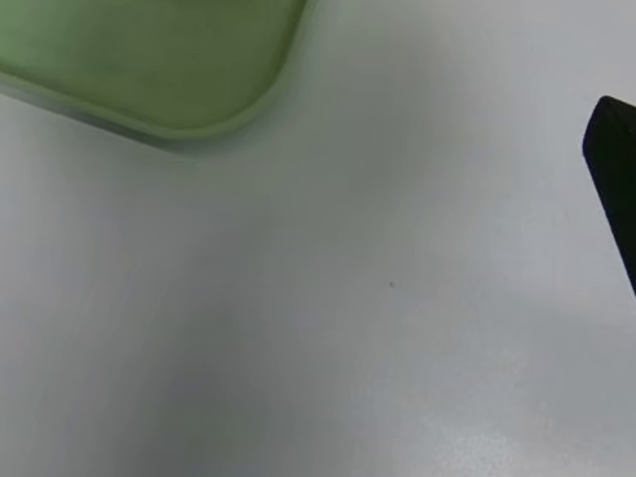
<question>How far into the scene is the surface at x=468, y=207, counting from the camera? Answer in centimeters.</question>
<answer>Roughly 25.5 cm from the viewpoint.</answer>
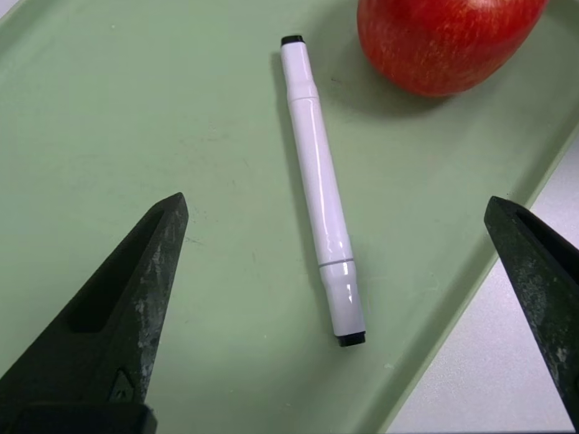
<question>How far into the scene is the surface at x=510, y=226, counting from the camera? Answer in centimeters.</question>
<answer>Roughly 10.3 cm from the viewpoint.</answer>
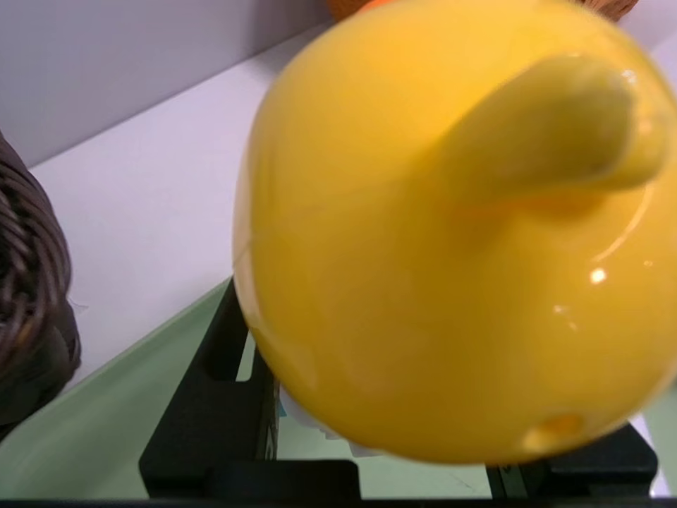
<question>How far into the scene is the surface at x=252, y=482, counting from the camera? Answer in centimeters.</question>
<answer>Roughly 6.9 cm from the viewpoint.</answer>
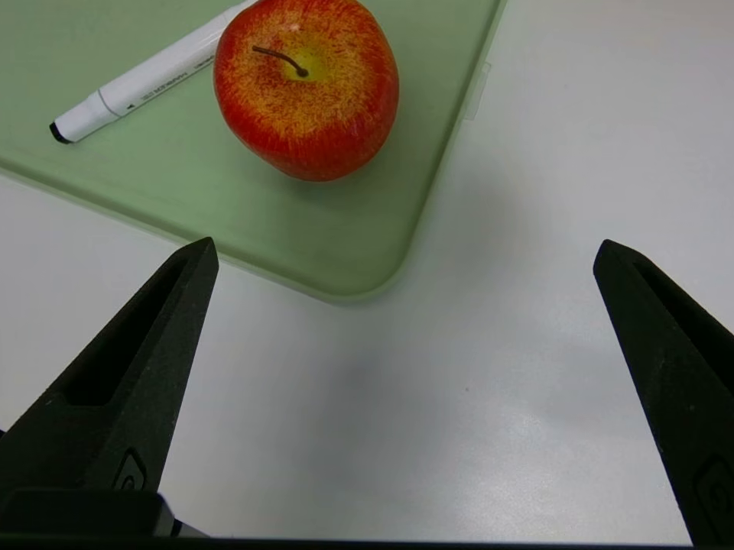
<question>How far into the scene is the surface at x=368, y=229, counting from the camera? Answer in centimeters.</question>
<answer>Roughly 25.5 cm from the viewpoint.</answer>
